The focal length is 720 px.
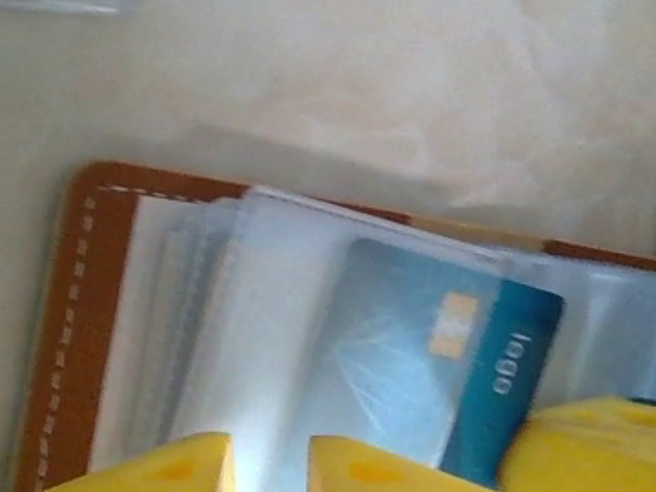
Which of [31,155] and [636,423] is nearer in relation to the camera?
[31,155]

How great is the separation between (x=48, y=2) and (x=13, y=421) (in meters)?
0.055

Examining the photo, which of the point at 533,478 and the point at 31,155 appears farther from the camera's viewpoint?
the point at 533,478

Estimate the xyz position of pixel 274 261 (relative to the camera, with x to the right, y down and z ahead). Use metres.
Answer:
(-0.008, 0.002, 0.102)

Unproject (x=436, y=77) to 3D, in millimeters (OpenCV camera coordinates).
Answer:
(19, -30, 130)

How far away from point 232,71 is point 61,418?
53 millimetres

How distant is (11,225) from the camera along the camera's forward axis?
0.287ft

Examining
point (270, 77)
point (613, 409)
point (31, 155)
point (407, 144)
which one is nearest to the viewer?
point (31, 155)

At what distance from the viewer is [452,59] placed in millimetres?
131

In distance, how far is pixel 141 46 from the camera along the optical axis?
0.094m

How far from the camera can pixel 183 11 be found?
9.6 centimetres

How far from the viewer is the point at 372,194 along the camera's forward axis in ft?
0.412

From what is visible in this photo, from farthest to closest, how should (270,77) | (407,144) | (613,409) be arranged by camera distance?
1. (613,409)
2. (407,144)
3. (270,77)

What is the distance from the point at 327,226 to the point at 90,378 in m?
0.039

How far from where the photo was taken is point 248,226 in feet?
0.319

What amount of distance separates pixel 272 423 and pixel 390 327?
0.024m

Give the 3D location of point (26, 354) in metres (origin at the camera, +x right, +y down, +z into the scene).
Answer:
(-0.040, 0.014, 0.092)

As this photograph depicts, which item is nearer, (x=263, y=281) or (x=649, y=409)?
(x=263, y=281)

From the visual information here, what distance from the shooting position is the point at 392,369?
11.9cm

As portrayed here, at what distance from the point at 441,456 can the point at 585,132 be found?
0.079 metres

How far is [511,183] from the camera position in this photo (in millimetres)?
149

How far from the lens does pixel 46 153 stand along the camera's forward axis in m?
0.089
